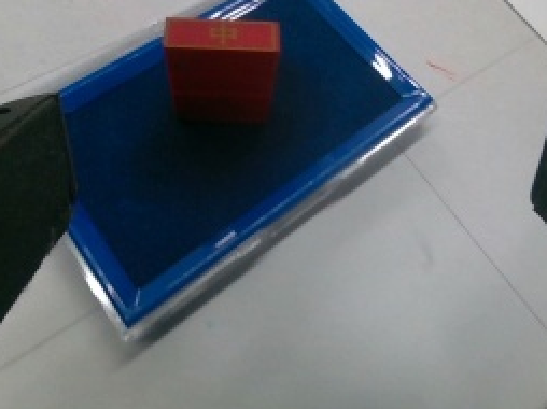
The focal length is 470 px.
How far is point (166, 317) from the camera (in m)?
0.153
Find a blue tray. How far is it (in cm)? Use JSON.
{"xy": [186, 186], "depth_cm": 15.7}
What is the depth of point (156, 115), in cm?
16.7
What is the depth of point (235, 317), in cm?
15.5
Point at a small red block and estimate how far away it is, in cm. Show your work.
Position in the image: (222, 52)
Opposite edges: (169, 68), (275, 73)
Size in the image = sqrt((275 - 169)^2 + (73 - 68)^2) = 106 px
True size ≈ 3.1 cm
Depth = focal length * true size / size in the image = 470 * 3.1 / 106 = 13.7 cm
